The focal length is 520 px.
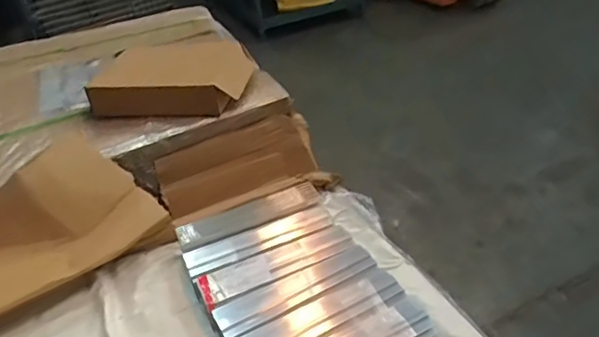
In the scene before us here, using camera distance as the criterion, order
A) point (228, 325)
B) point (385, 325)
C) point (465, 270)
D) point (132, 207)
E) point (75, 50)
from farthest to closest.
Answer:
1. point (465, 270)
2. point (75, 50)
3. point (132, 207)
4. point (228, 325)
5. point (385, 325)

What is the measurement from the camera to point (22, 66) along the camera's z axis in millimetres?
1625

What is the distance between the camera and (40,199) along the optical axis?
3.788 ft

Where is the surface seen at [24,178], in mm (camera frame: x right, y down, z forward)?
(-615, 23, 1169)

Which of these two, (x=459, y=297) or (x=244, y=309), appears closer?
(x=244, y=309)

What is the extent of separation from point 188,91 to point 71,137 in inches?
11.78

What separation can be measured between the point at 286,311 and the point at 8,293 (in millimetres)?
554

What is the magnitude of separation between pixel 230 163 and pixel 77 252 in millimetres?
434

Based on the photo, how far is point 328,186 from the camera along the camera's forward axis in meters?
1.29

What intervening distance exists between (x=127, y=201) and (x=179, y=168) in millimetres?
196

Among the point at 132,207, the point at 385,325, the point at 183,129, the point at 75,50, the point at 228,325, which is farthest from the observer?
the point at 75,50

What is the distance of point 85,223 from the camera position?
45.59 inches

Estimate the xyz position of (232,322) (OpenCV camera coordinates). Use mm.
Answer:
(-135, 310, 1051)

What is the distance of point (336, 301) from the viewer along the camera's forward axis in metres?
0.99

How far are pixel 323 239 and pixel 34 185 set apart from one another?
0.66 meters

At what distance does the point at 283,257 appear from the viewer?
1.06 metres

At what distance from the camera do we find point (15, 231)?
1.19 meters

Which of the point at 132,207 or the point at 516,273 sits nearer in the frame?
the point at 132,207

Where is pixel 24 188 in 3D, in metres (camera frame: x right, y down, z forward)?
(-0.611, 0.044, 1.161)

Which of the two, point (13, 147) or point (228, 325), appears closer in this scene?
point (228, 325)

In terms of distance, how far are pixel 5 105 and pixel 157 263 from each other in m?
0.72

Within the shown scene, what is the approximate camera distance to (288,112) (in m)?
1.40

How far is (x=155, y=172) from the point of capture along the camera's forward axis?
1.30 m
